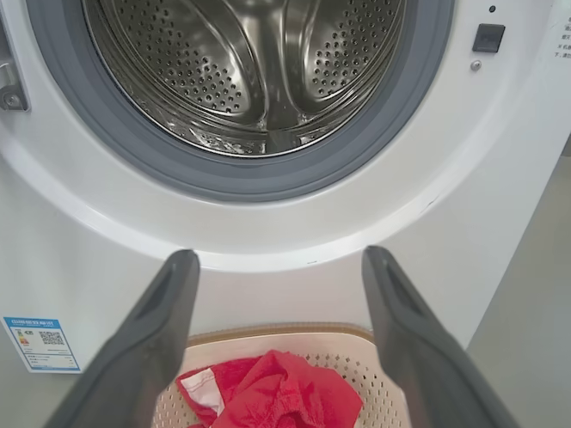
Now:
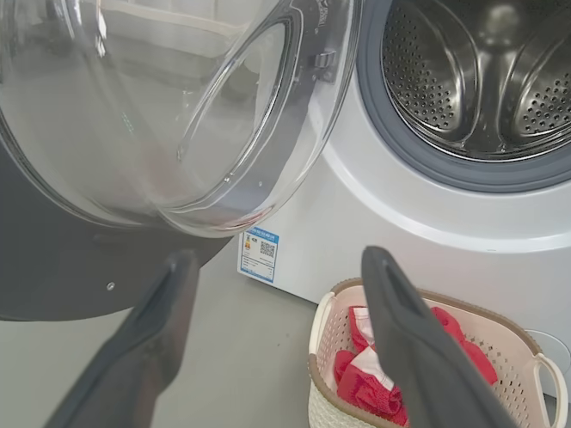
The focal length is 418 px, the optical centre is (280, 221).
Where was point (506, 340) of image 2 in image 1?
[358, 346]
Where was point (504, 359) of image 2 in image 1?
[362, 377]
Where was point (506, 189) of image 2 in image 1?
[304, 189]
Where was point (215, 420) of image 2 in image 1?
out of view
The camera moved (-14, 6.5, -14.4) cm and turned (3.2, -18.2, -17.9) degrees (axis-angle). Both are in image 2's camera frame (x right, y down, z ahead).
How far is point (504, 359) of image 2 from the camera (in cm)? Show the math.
Match in image 1: (362, 377)
Lens distortion: small
Without the rotation = (362, 377) rotated by (-3.2, 18.2, 17.9) degrees = (450, 464)
Disparity in y = 464 − 359 = 105 px
Pixels from centre = 464 − 221 = 243 px
Depth = (focal length × move down − pixels from centre × move ahead) ÷ disparity = (418 × 6.5 − 243 × (-14.4)) ÷ 105 = (2717 − (-3499.2)) ÷ 105 = 6216.2 ÷ 105 = 59.2 cm
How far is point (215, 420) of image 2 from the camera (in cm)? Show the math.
Match in image 1: out of view, so can't triangulate
Depth ≈ 59.4 cm
